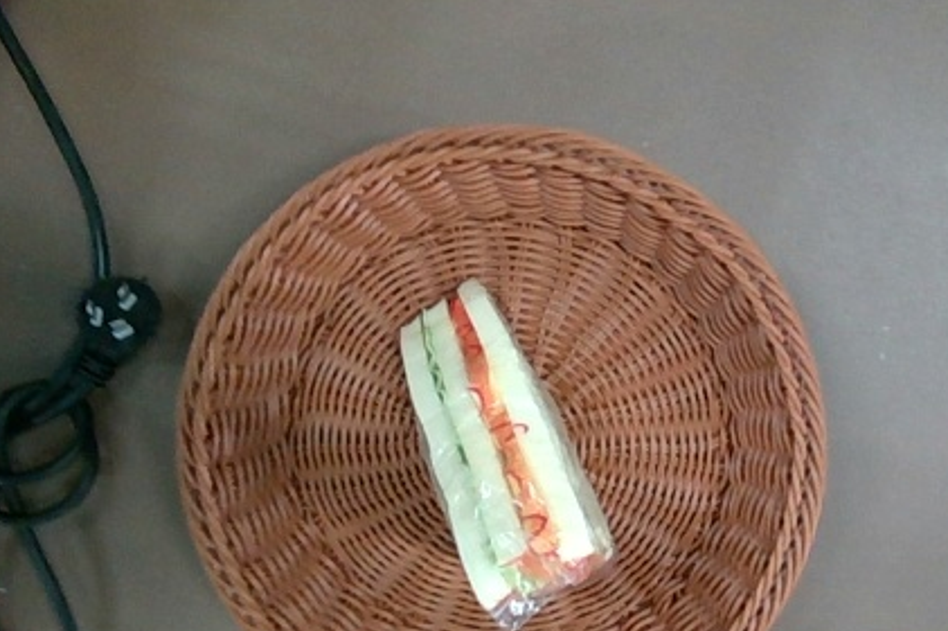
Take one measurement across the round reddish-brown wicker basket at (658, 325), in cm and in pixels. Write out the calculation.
Real span ≈ 29.0 cm
Edge pixels: (179, 442), (825, 442)
Apparent span = 825 - 179 = 646 px
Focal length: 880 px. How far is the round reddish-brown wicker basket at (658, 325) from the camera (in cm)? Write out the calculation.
Depth = focal length * real span / apparent span = 880 * 29.0 / 646 = 39.5 cm
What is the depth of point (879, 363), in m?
0.442
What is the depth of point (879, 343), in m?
0.440
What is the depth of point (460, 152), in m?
0.368
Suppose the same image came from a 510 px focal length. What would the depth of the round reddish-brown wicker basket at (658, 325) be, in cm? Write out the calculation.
Depth = focal length * real span / apparent span = 510 * 29.0 / 646 = 22.9 cm
